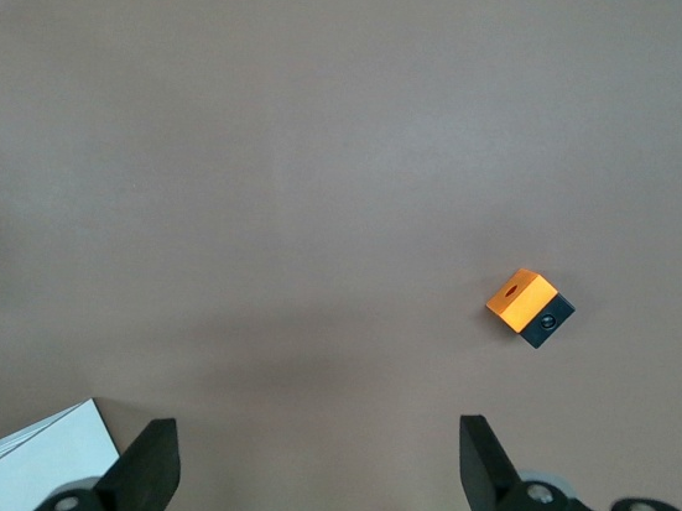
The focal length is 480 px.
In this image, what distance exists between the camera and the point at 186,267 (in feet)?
2.234

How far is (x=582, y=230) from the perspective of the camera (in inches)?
25.37

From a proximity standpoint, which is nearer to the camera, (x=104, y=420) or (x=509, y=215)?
(x=509, y=215)

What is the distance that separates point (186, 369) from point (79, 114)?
38.9 centimetres

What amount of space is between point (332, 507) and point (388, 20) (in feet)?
2.278

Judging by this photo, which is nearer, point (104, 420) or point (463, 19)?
point (463, 19)

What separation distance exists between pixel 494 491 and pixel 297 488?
2.178 feet

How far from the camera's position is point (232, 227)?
67.2 cm

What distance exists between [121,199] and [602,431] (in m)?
0.755

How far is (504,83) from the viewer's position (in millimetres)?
632

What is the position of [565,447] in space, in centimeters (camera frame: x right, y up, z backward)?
(32.0, -27.4, -67.6)

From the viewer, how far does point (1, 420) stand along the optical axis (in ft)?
2.350

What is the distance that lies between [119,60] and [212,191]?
8.66 inches

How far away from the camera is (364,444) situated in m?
0.693

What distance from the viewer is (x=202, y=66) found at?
652 mm

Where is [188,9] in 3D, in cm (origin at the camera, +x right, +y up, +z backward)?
(-20.7, 33.4, -64.6)

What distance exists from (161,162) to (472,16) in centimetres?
46.6

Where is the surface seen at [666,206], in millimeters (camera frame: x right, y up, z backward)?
(441, 67, -634)

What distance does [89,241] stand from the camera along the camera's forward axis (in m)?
0.685

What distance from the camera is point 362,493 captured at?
70.1 centimetres
